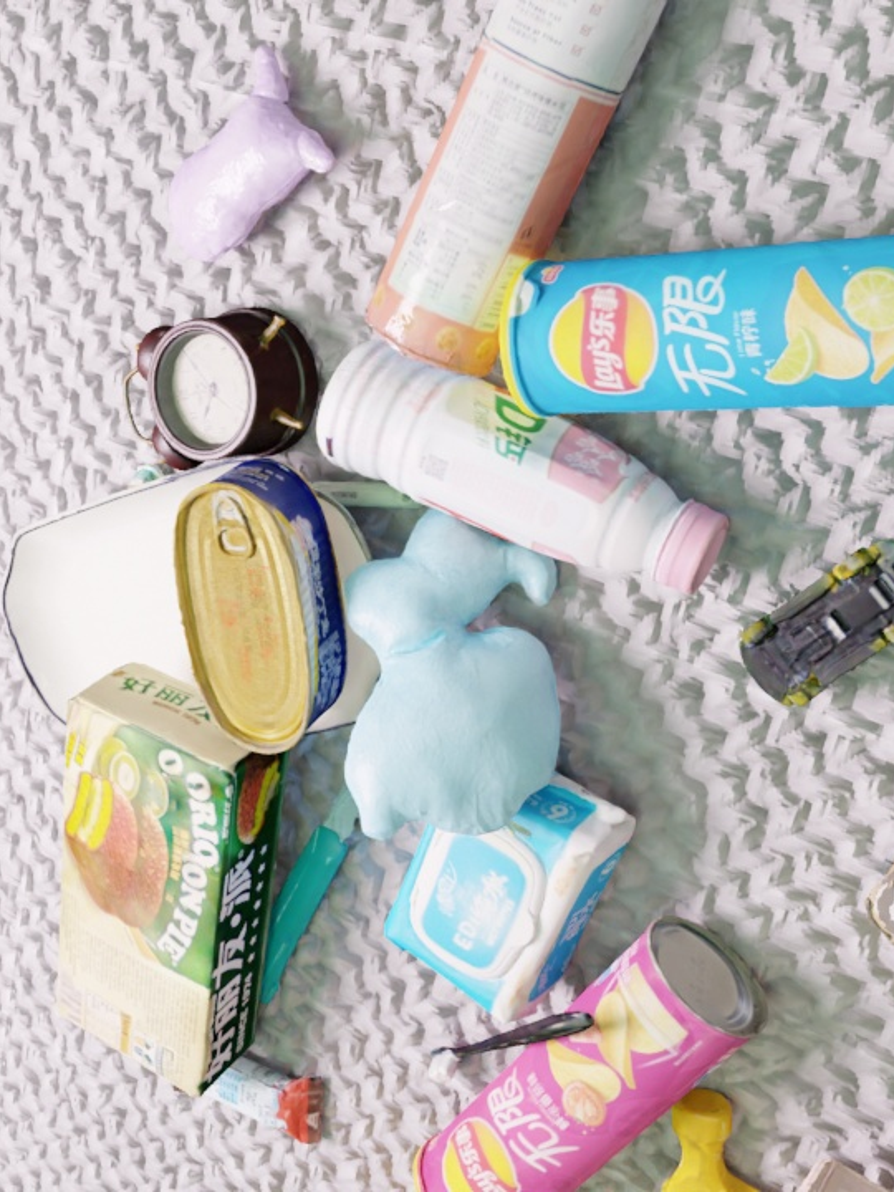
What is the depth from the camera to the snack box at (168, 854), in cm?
88.1
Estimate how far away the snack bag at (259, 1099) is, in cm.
93.6
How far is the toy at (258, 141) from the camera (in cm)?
79.5
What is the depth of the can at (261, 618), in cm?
78.1
